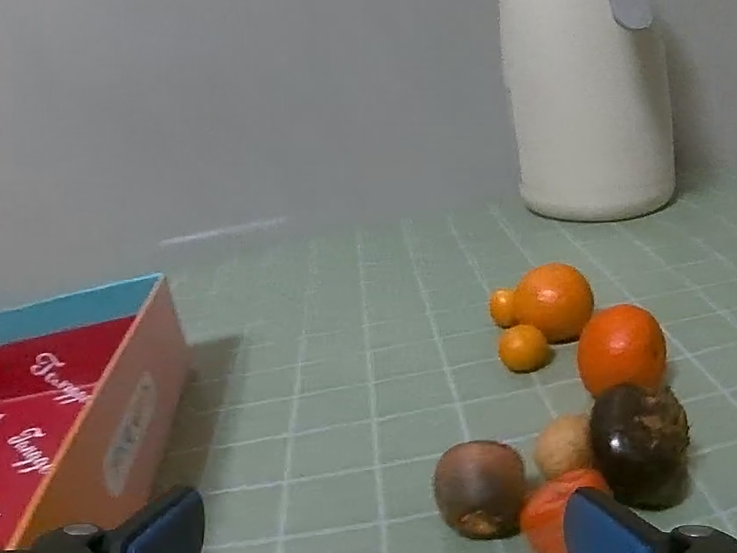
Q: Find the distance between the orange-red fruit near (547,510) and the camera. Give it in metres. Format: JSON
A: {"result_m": 0.187}
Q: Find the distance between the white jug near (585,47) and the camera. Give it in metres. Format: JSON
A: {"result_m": 0.406}
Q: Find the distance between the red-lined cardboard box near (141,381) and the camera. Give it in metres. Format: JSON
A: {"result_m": 0.273}
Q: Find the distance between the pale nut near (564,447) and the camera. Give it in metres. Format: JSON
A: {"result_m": 0.208}
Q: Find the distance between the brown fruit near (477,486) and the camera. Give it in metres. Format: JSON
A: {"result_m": 0.199}
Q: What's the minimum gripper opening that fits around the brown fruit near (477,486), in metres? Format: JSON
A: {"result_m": 0.030}
